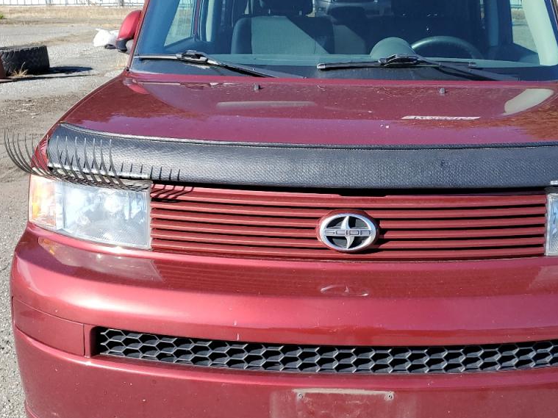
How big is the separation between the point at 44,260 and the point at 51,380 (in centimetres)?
34

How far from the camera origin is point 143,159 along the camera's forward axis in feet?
6.82

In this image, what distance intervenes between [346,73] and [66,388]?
1.43 metres

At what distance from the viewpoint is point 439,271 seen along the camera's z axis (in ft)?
6.48

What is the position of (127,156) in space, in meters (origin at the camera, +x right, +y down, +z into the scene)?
(-0.41, -0.14, 2.10)

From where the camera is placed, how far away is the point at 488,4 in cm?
321

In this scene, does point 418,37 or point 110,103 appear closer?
point 110,103

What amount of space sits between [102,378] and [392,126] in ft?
3.44

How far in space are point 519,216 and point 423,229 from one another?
270 mm

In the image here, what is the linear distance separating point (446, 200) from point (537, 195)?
253 mm

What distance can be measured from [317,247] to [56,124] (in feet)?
3.20

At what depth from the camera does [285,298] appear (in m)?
1.93

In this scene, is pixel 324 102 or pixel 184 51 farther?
pixel 184 51

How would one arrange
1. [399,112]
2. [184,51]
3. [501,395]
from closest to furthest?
[501,395], [399,112], [184,51]

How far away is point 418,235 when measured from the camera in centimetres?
200

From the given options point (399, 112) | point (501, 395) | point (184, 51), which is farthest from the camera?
point (184, 51)

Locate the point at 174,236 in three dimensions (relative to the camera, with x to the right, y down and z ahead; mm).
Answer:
(-285, 75, 2094)

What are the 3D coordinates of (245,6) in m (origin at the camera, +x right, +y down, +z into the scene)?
(-0.14, -0.86, 3.24)

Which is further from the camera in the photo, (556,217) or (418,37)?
(418,37)

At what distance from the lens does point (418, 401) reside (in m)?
1.90

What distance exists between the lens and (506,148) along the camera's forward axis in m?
2.00

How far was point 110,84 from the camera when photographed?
289 centimetres

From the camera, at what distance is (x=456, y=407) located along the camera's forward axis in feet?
6.26
